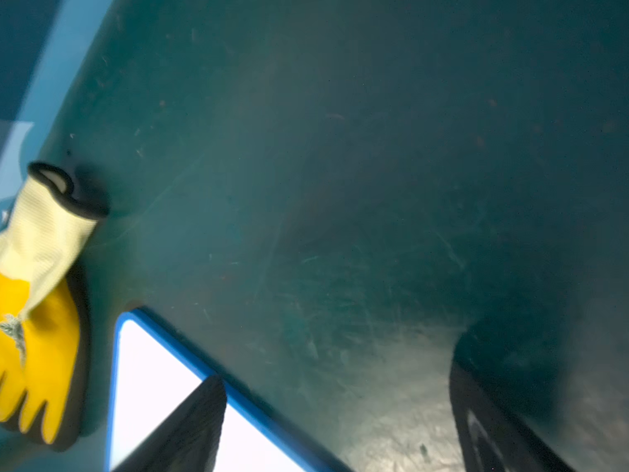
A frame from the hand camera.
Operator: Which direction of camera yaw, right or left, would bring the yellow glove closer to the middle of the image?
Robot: left
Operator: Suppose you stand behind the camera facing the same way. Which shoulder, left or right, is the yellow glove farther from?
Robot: right
